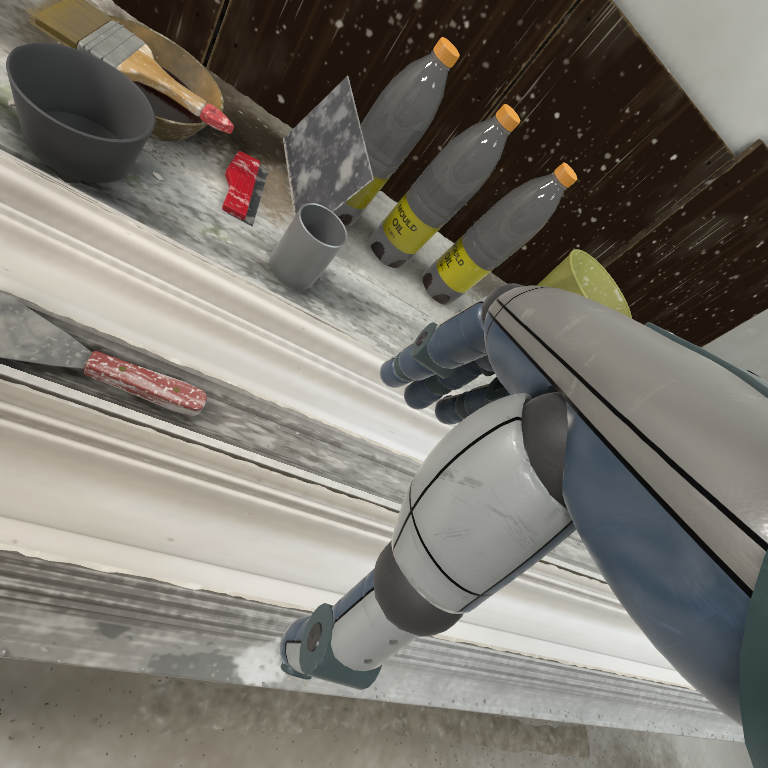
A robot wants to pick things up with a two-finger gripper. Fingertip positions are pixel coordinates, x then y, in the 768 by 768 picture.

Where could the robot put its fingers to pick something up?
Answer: [[286, 218], [339, 260]]

